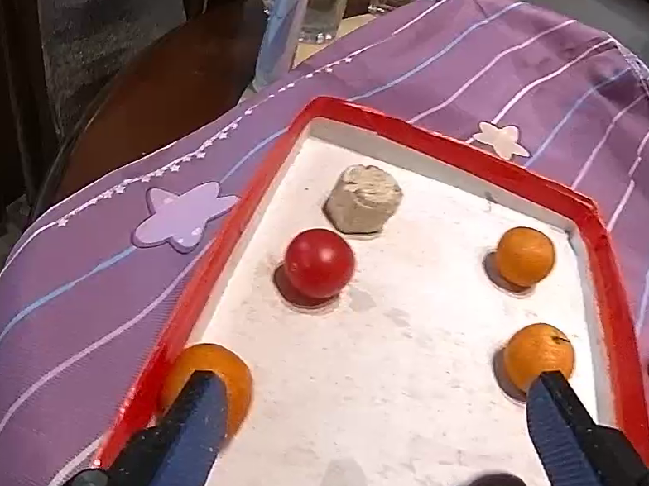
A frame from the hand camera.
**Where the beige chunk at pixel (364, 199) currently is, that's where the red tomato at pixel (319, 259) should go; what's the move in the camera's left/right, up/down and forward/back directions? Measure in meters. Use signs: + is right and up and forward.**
0.019, 0.029, 0.037

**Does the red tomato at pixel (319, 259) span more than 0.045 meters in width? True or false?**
False

